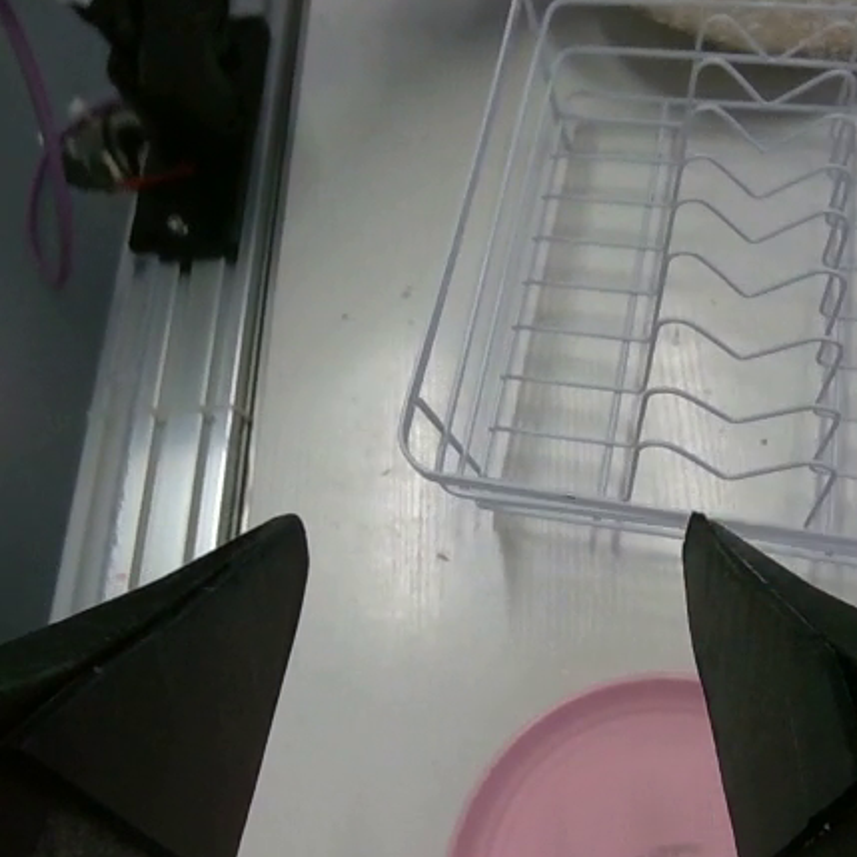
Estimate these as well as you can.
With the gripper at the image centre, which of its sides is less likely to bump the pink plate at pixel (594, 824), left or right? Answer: left
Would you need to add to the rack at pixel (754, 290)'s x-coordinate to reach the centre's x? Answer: no
